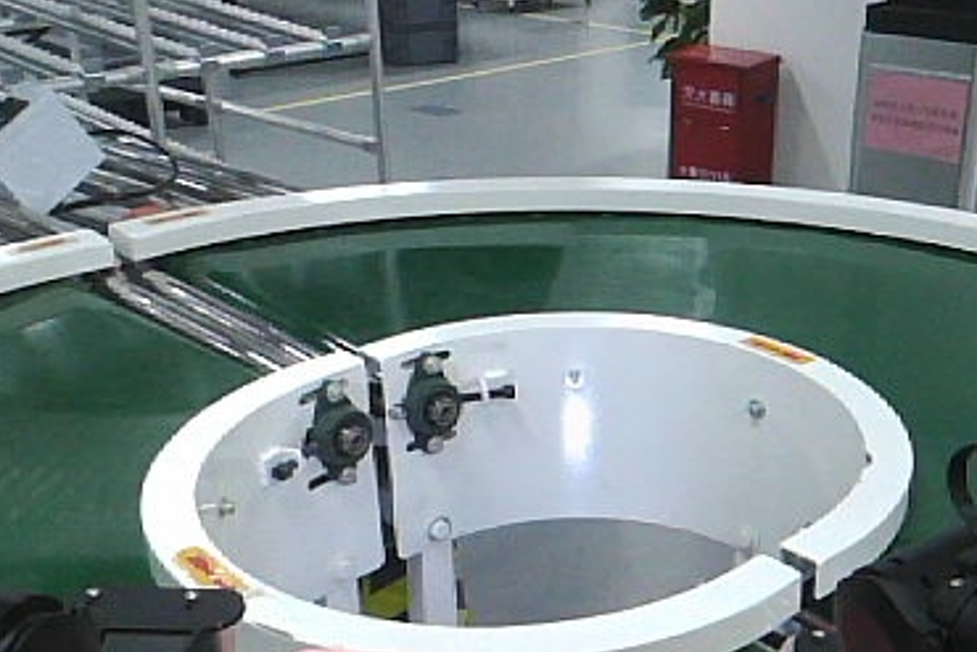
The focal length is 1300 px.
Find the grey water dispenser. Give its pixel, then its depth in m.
(962, 80), 3.237 m
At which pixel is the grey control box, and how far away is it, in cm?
(35, 135), 195.1 cm
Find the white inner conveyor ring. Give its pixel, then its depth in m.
(489, 492), 1.402 m
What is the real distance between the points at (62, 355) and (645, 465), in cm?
63.5
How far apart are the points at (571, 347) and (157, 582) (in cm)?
52.7
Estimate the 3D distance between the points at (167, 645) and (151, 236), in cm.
123.5
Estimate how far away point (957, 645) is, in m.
0.40
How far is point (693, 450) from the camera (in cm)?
136.7
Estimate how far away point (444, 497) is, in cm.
137.8
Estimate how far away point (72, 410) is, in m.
1.25
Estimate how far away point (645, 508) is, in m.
1.43
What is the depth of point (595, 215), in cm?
181.7
